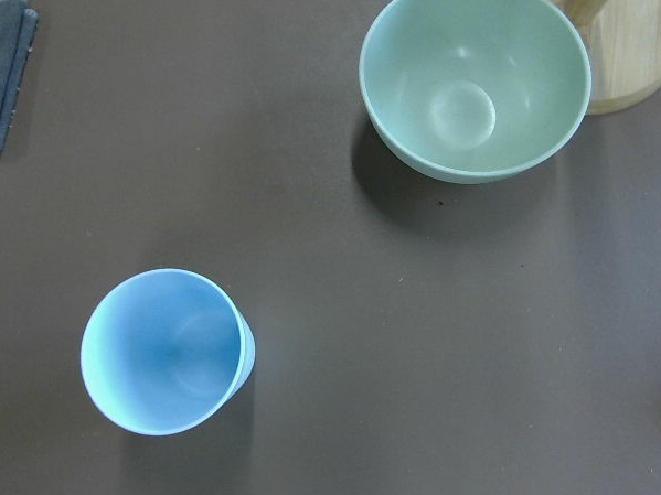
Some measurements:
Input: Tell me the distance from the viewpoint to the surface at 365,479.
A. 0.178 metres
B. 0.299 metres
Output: B. 0.299 metres
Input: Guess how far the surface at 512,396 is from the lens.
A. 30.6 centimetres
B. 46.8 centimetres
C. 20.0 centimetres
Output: A. 30.6 centimetres
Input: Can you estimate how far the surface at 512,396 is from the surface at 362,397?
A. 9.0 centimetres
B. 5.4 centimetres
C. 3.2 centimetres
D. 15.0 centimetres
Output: A. 9.0 centimetres
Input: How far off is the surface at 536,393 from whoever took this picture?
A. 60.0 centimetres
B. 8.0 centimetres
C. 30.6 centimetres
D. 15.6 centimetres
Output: C. 30.6 centimetres
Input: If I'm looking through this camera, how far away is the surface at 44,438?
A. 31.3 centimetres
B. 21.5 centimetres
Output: A. 31.3 centimetres
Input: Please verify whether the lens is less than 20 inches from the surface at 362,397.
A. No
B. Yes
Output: B. Yes
